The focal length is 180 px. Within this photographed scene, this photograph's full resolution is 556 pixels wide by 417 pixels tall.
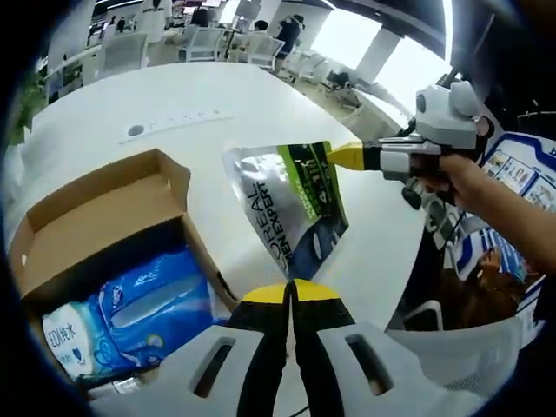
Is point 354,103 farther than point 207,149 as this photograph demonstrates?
Yes

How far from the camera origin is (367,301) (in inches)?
10.09

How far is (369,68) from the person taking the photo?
3.371 meters

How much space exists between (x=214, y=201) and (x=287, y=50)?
3.198 meters

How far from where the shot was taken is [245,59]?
202.9 cm

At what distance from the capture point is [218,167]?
308mm

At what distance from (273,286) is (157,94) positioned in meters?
0.599

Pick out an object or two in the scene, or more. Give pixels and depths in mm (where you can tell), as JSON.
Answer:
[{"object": "pouch", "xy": [291, 208], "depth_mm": 157}, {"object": "open shoe box", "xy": [104, 217]}]

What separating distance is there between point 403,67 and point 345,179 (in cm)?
481.6

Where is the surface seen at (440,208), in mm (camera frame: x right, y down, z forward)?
(1506, 61, 1337)

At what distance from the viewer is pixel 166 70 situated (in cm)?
49.7

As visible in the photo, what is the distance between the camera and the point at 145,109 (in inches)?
12.74

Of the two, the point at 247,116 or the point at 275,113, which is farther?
the point at 275,113

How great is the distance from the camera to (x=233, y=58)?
2212 mm

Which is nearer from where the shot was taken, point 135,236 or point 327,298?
point 327,298

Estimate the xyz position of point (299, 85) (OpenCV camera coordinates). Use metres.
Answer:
(0.250, -2.340, 3.189)

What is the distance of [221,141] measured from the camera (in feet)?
1.150

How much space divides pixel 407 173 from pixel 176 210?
226 mm
